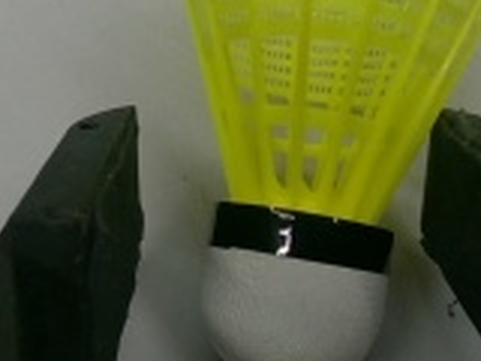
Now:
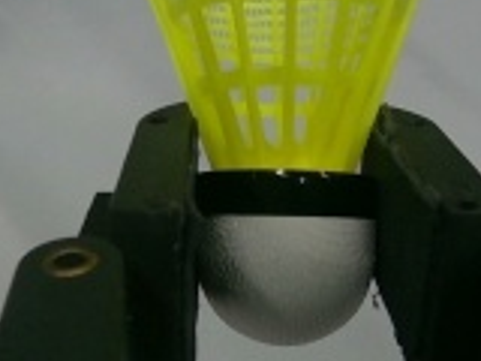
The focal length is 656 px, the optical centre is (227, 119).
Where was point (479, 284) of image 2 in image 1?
on the gripper
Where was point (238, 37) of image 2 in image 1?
moved
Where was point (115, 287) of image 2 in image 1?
on the gripper
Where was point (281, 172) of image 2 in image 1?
moved
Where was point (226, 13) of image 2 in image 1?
moved
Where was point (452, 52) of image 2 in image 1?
out of view
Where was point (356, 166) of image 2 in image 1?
on the gripper
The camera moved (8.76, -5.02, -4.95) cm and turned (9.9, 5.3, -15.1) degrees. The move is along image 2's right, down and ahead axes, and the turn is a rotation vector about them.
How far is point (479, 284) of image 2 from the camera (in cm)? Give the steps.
In image 1: it moves with the camera, so can't triangulate
Depth by eye ~ 7.4 cm
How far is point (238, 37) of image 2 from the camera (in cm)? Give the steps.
In image 1: it moved, so can't triangulate
Depth by eye ~ 8.6 cm
